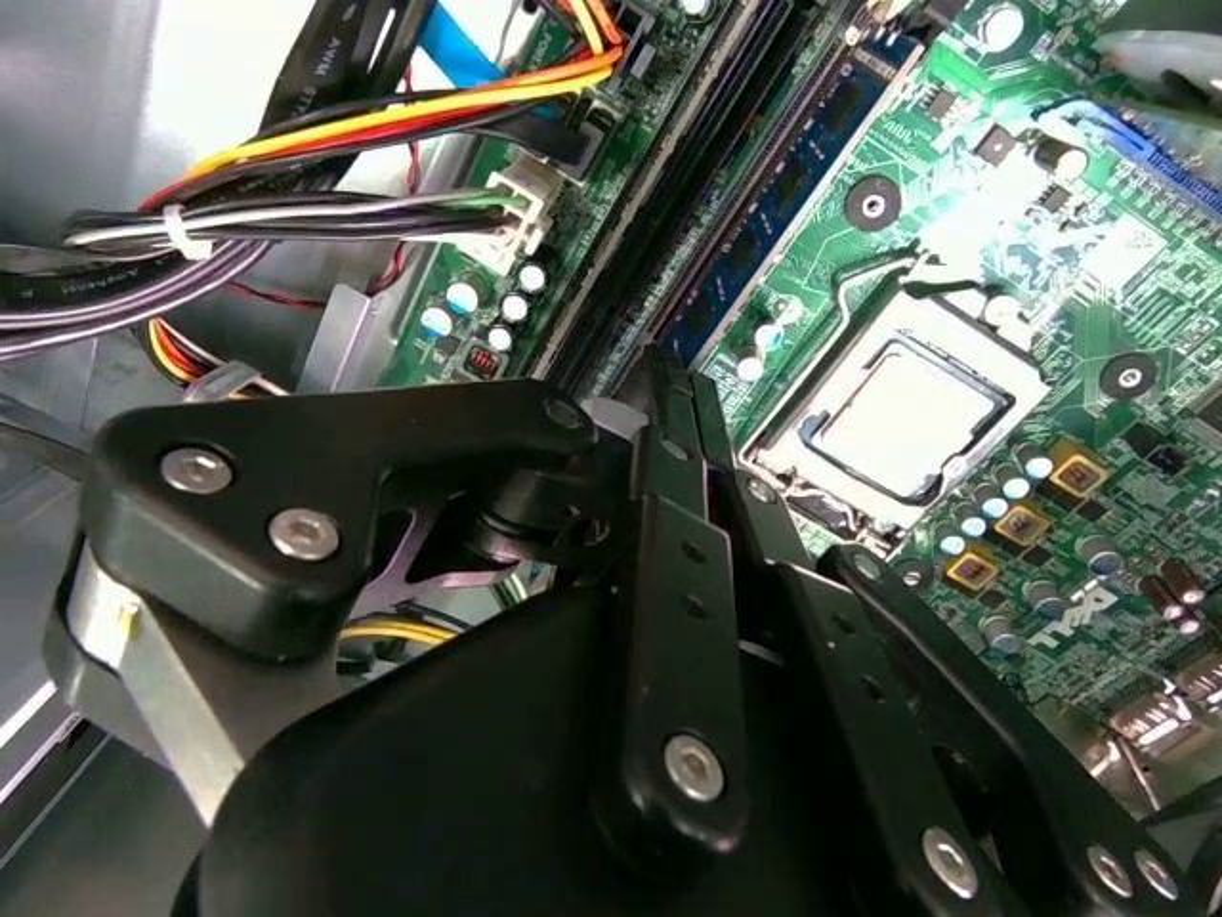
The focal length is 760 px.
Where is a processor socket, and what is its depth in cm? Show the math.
Pixel: (919, 390)
Opposite edges: (823, 494), (981, 325)
Size in pixels = sqrt((981 - 823)^2 + (494 - 325)^2) = 231 px
Real size ≈ 5.6 cm
Distance from the camera = focal length * real size / size in pixels = 760 * 5.6 / 231 = 18.4 cm
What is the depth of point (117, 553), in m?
0.069
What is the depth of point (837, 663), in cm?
8.6
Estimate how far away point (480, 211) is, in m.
0.147
